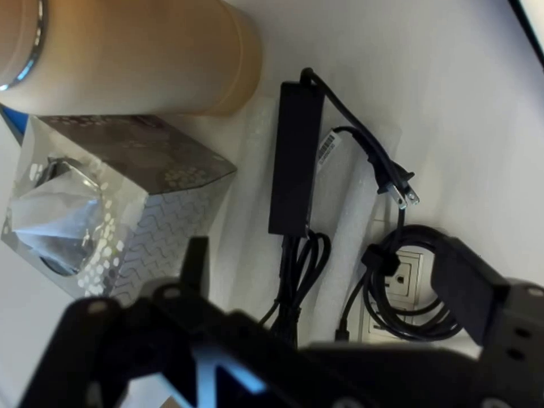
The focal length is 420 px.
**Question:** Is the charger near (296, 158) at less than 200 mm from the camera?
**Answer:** no

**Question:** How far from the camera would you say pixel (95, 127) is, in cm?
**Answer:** Somewhere near 30.6 cm.

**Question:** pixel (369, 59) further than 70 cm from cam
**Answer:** no

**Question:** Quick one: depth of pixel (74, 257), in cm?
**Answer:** The camera is 28.7 cm from pixel (74, 257).

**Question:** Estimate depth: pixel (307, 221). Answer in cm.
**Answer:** It's 28.6 cm away.

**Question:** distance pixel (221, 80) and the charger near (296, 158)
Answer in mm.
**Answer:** Close to 79 mm.

